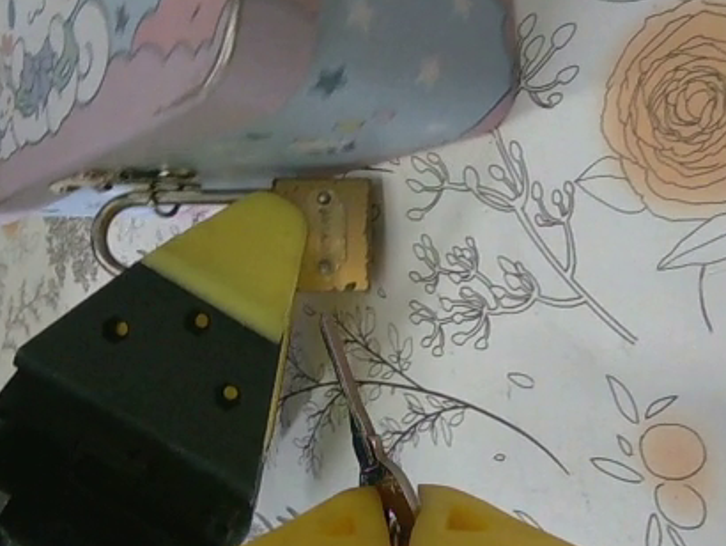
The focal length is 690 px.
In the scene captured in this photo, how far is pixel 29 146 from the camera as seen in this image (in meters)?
0.167

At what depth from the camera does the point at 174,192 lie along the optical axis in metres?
0.178

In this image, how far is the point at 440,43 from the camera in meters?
0.131

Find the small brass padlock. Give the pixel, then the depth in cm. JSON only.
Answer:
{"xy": [333, 233], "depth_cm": 17.9}

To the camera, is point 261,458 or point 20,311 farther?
point 20,311

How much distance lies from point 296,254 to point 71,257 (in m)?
0.224

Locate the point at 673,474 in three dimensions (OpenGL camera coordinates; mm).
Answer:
(59, -38, -129)

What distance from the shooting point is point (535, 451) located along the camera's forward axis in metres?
0.152

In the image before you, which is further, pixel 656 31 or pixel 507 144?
pixel 507 144

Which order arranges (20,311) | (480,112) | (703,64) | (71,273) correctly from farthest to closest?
(20,311) → (71,273) → (480,112) → (703,64)

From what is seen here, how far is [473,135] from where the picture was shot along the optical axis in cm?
16.0

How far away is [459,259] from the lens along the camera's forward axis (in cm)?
16.6

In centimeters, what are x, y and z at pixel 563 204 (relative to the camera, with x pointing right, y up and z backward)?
(4.3, 1.4, -14.5)

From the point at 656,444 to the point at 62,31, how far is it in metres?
0.148

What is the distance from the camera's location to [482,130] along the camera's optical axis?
15.6 centimetres

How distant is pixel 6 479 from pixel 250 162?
83 millimetres

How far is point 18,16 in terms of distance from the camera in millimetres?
169

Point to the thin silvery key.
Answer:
(356, 406)

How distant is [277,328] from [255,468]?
0.030 m
